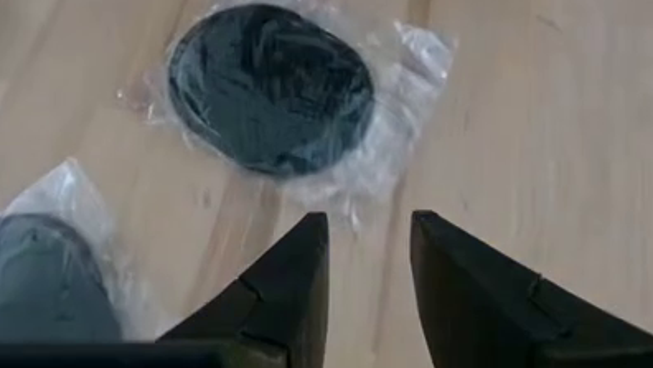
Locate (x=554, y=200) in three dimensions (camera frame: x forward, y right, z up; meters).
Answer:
(0.214, 0.090, -0.006)

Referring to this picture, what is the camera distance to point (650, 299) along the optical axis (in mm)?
198

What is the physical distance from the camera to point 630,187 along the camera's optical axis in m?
0.214

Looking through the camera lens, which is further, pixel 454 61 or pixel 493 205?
pixel 454 61

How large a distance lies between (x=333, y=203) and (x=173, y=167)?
2.74 inches

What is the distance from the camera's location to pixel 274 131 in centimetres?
22.7

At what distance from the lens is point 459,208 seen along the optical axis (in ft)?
0.702

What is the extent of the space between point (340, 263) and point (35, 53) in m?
0.177

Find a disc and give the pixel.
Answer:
(272, 89)

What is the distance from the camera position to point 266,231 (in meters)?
0.214

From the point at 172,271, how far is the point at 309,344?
147 mm

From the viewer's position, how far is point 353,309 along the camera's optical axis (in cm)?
20.1

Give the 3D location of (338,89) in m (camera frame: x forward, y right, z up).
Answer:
(0.234, 0.005, 0.042)

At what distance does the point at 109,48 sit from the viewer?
0.249 metres

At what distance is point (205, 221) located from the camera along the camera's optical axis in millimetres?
216

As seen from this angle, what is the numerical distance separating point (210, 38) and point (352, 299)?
0.445 feet

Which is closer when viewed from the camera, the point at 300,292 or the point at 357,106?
the point at 300,292

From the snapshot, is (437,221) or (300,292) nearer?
(300,292)
